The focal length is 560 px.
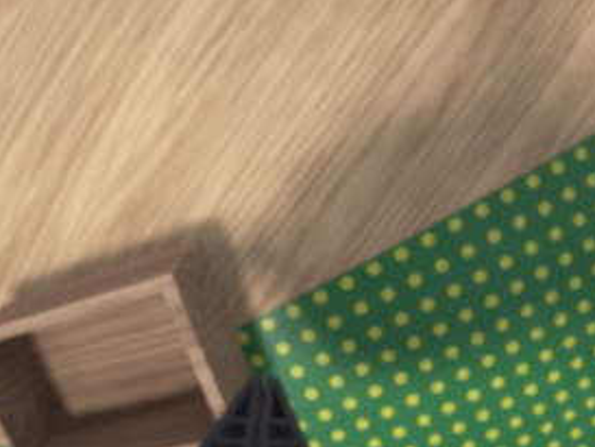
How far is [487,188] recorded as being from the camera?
0.708 feet

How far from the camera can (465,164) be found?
0.214 meters

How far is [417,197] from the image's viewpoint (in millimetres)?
218

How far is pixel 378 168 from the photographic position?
0.709ft

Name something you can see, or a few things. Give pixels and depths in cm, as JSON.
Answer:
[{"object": "tray", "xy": [107, 367], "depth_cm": 23.3}]

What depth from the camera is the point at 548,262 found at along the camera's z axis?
0.219 meters

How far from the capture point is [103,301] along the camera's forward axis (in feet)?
0.586

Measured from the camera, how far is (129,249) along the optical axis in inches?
8.92

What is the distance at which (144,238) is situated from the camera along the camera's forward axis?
0.225m
